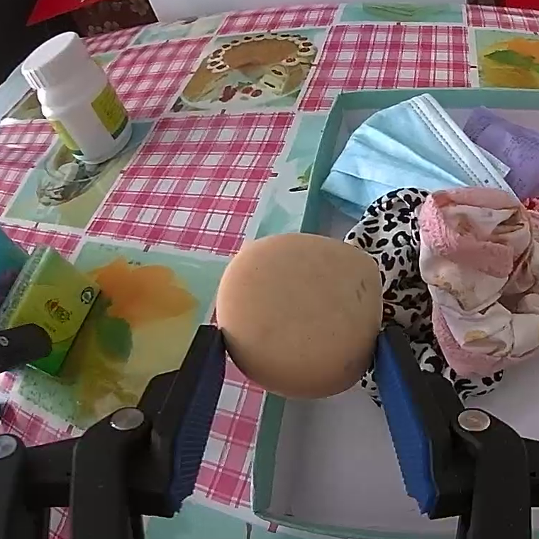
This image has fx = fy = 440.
Viewed from the camera, which direction does the green tissue pack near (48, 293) move if it trades places with the tan round sponge: right or left?
Answer:
right
To touch the tan round sponge and then the white pill bottle near (80, 101), should the gripper travel to the left or right?
Answer:
left
Sliding the green tissue pack straight sideways out of the frame, which way is the shorter trip, left or right?
Answer:
left
If the photo were rotated 180 degrees, would the white pill bottle near (80, 101) be to the left or right of the blue face mask?
Answer:
right
Which side of the frame should the arm head for if it wants to avoid the blue face mask: right or left?
Answer:
left
